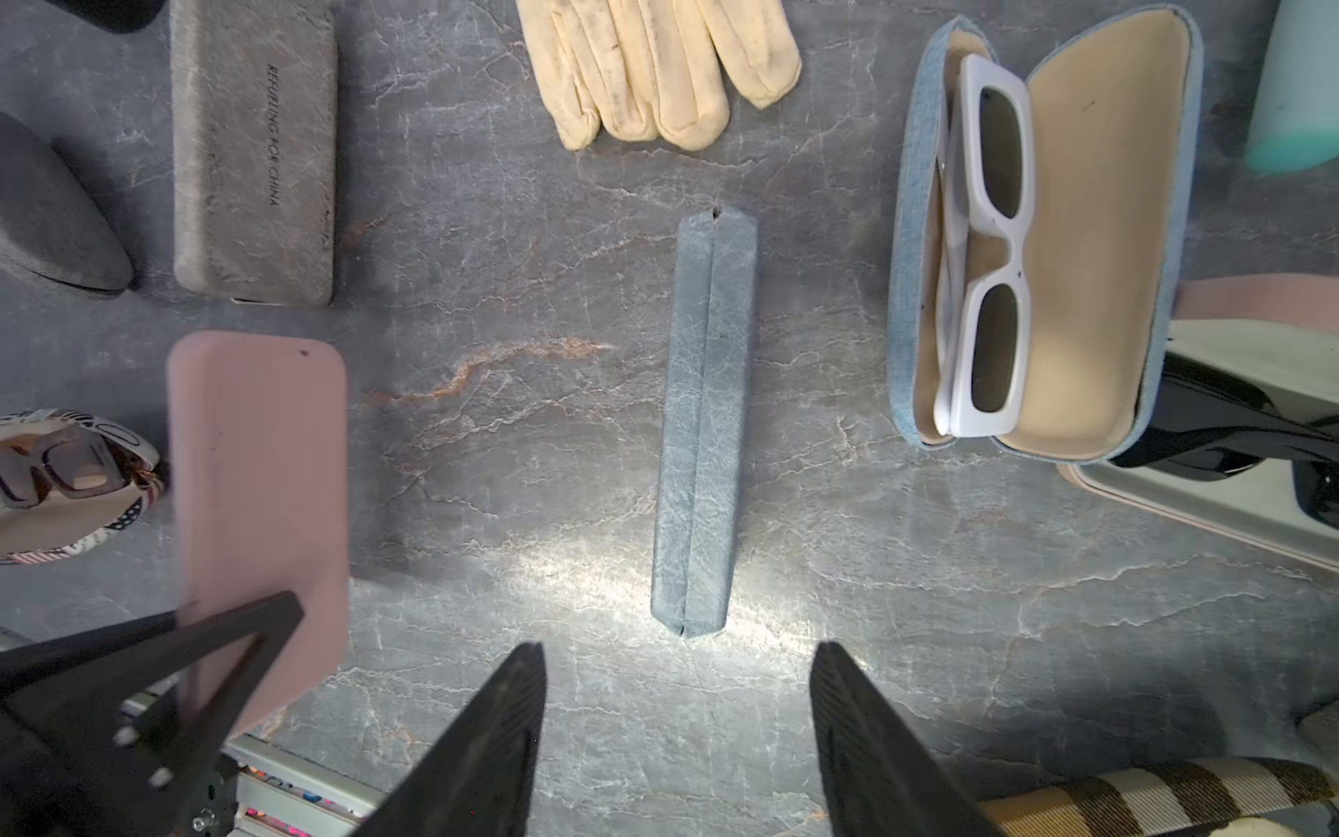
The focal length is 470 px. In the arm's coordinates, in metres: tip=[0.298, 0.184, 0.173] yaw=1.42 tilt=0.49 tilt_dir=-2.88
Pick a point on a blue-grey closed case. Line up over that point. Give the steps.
Blue-grey closed case: at (702, 419)
Going straight down, the gripper lands at: (723, 537)
Gap right in the image ≈ -0.008 m
Gap up in the image ≈ 0.044 m
Image right, in the arm's axes = (cos(yaw), sin(yaw)) = (cos(1.42), sin(1.42)) = (0.150, 0.989)
Image up, in the arm's axes = (-sin(yaw), cos(yaw)) = (-0.989, 0.150)
Move = gap right * image right + gap up * image up = -0.008 * (0.150, 0.989) + 0.044 * (-0.989, 0.150) = (-0.045, -0.001) m
Goal = tip + move = (0.298, 0.184) + (-0.045, -0.001) = (0.253, 0.183) m
Length of the move = sqrt((-0.045)^2 + (-0.001)^2) = 0.045 m
Already lined up (within 0.02 m)? 0.045 >= 0.02, so no
